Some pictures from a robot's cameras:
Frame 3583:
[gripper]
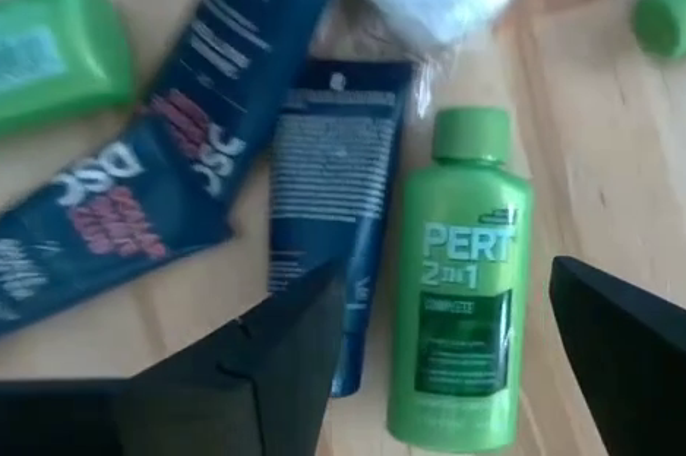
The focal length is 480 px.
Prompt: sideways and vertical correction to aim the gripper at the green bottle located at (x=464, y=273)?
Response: 0.00 m to the right; 0.01 m down

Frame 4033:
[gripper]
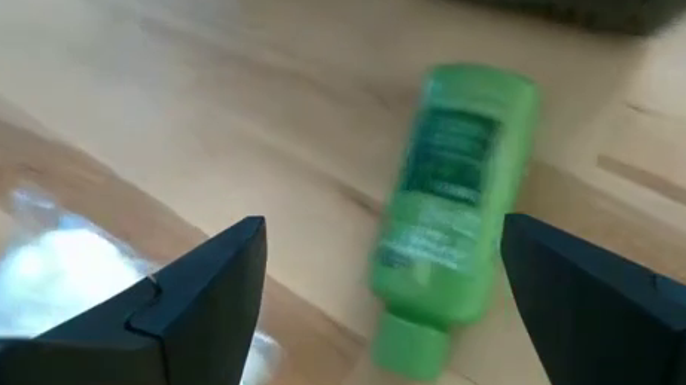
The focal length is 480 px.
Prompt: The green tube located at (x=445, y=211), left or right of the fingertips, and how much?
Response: 0.02 m to the right

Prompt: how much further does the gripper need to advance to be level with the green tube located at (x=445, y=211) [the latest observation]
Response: approx. 0.03 m

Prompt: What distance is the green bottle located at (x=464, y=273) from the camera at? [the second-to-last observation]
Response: approx. 0.13 m

